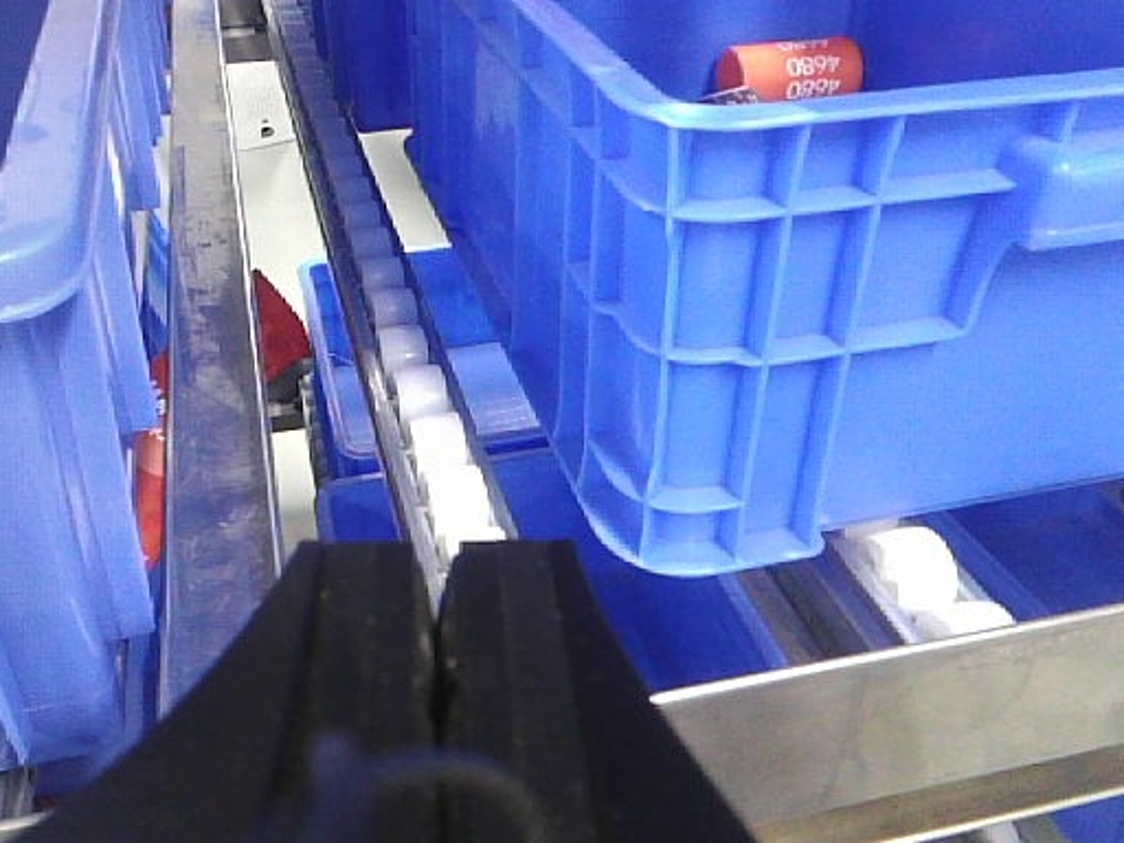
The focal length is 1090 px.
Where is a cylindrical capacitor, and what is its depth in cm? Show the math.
Pixel: (784, 71)
Edges: (715, 76), (862, 65)
Apparent size = √((862 − 715)² + (76 − 65)²) = 147 px
Actual size ≈ 9.0 cm
Depth = focal length × actual size / apparent size = 1090 × 9.0 / 147 = 66.7 cm
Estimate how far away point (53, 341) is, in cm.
24.1
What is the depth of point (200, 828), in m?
0.070
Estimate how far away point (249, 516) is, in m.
0.369
